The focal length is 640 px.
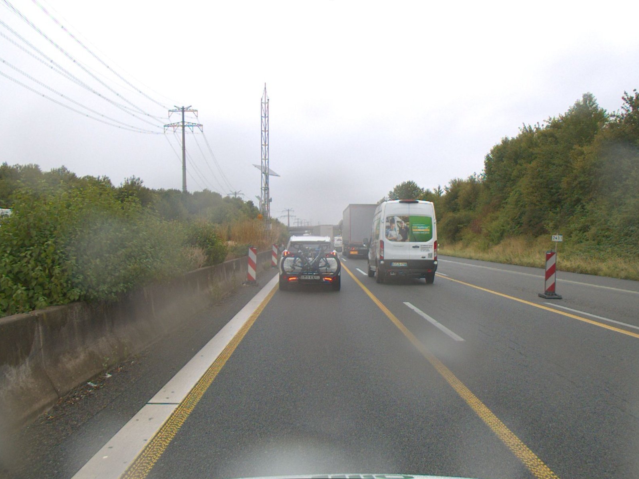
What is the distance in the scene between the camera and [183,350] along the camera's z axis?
28.9 ft

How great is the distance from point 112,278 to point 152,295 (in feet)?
7.82

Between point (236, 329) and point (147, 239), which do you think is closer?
point (147, 239)

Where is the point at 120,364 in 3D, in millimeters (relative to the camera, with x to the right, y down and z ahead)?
(-2323, 1389, 7587)

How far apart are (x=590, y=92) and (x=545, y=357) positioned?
47.4 meters

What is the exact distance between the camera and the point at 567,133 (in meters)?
51.6

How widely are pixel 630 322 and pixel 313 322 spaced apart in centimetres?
592

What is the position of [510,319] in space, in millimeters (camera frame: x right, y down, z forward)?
(3645, 1465, 12253)

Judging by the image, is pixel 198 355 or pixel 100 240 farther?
pixel 198 355

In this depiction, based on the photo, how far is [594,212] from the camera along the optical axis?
126 feet

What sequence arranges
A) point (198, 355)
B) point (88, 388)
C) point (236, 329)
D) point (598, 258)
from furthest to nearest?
point (598, 258)
point (236, 329)
point (198, 355)
point (88, 388)

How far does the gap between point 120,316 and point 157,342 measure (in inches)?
50.5

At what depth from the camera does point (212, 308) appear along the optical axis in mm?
13821

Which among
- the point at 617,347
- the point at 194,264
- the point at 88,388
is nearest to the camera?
the point at 88,388

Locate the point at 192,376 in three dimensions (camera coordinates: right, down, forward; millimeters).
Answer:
(-1397, 1439, 7128)

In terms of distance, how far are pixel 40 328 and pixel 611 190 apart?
43989 millimetres

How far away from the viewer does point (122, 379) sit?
22.8 feet

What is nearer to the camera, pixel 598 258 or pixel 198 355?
pixel 198 355

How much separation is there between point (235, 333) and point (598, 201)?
1413 inches

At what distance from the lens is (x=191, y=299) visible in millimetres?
12663

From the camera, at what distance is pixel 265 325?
1145 centimetres

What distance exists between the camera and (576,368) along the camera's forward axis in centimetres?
774

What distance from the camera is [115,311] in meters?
8.07
